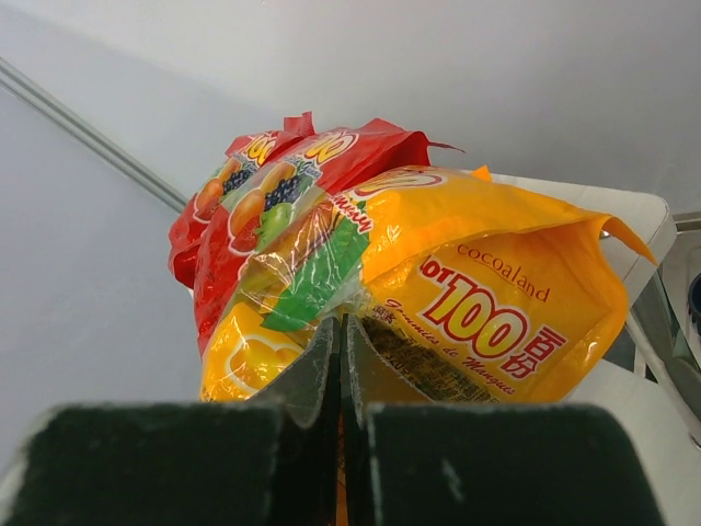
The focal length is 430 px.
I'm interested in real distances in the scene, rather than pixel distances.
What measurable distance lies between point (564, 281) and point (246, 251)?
176mm

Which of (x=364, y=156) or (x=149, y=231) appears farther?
(x=149, y=231)

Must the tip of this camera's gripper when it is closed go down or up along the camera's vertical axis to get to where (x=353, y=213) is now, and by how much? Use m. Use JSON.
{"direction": "up", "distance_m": 0.041}

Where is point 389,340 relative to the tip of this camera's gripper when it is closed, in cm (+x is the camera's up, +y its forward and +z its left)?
(-0.6, 0.5, -1.7)

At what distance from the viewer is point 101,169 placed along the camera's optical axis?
0.843 meters

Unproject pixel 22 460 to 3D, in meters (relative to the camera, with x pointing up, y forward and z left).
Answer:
(-0.015, 0.032, 0.024)

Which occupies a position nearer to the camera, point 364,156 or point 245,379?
point 245,379

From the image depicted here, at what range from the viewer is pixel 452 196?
155 mm

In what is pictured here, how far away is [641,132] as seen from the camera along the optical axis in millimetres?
429

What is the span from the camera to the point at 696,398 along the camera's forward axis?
26.3 centimetres

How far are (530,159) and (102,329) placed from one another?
2.638ft

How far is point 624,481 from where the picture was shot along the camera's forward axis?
30mm

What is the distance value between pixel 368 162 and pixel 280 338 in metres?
0.103

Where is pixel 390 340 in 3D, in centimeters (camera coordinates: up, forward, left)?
(-2.7, 15.4, -1.5)

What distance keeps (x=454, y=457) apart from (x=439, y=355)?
0.125 metres

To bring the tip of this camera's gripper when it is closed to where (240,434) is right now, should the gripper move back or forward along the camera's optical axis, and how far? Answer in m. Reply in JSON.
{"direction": "back", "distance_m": 0.116}

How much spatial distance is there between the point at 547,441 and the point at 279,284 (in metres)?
0.149

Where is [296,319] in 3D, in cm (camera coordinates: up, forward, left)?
(-2.1, 16.3, 2.0)

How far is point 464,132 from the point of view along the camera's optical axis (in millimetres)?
510

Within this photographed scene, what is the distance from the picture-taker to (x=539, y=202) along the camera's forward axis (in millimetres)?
153

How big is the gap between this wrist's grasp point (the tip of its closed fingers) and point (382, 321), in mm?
14

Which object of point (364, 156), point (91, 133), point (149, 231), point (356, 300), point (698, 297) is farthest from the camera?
point (149, 231)

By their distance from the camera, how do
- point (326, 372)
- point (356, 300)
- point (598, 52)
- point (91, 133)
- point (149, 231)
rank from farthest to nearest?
1. point (149, 231)
2. point (91, 133)
3. point (598, 52)
4. point (356, 300)
5. point (326, 372)

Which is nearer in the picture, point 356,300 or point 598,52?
point 356,300

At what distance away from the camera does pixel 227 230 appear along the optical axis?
28.6cm

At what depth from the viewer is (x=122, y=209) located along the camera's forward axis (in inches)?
34.05

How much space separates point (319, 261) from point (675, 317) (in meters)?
0.189
